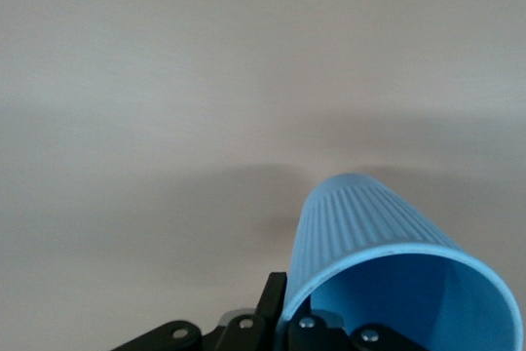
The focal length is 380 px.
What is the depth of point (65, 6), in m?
0.247
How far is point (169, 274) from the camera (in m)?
0.278
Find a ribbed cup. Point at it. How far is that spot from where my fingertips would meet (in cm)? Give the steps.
Where the fingertips would meet: pixel (287, 309), depth ≈ 16.4 cm
Ribbed cup: pixel (458, 296), depth ≈ 17.4 cm
Forward = object depth − fingertip depth = 17.4 − 16.4 = 1.0 cm
Right of the fingertips ≈ 7.9 cm
Down from the fingertips ≈ -0.2 cm
Distance = √(forward² + right² + down²) = √(1.0² + 7.9² + (-0.2)²) = 8.0 cm
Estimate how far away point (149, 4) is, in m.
0.251
